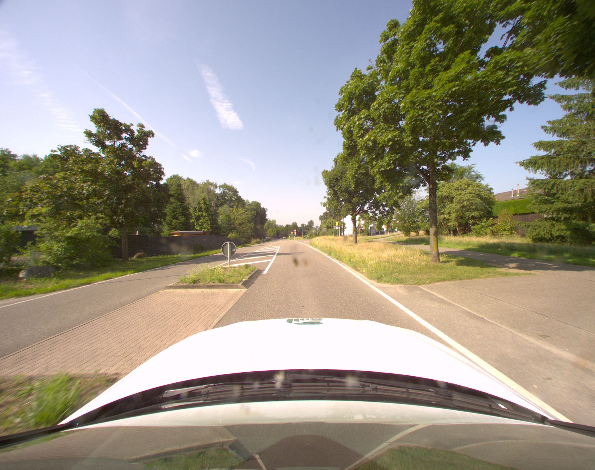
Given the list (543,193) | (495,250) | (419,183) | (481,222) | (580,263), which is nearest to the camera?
(580,263)

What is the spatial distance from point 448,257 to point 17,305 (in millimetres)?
13368

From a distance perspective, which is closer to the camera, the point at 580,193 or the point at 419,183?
the point at 419,183

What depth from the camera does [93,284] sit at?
24.1ft

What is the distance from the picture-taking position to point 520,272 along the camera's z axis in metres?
6.30

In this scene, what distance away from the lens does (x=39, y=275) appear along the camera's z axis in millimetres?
8249

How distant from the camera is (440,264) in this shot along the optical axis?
7607 millimetres

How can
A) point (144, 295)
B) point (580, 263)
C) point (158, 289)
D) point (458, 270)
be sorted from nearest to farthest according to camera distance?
point (144, 295) < point (158, 289) < point (458, 270) < point (580, 263)

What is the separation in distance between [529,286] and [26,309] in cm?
1110

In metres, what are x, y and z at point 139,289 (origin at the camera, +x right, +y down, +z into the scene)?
(-4.52, 1.54, 6.20)

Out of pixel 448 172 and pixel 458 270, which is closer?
pixel 458 270

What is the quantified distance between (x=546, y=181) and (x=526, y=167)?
150 inches

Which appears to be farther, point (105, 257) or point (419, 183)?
point (105, 257)

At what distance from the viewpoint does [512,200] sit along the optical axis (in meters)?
22.5

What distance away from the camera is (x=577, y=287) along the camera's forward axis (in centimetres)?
468

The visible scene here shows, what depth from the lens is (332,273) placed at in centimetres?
798

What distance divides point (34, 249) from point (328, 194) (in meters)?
21.0

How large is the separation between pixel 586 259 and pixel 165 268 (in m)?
16.9

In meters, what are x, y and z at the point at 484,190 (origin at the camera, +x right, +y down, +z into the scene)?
(19.92, -4.61, 24.30)

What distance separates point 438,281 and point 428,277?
1.15 ft

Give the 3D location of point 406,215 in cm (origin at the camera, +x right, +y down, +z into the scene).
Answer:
(1619, -271, 3422)

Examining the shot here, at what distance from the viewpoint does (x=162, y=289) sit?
595 cm

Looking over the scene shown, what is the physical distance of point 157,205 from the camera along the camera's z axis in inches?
544
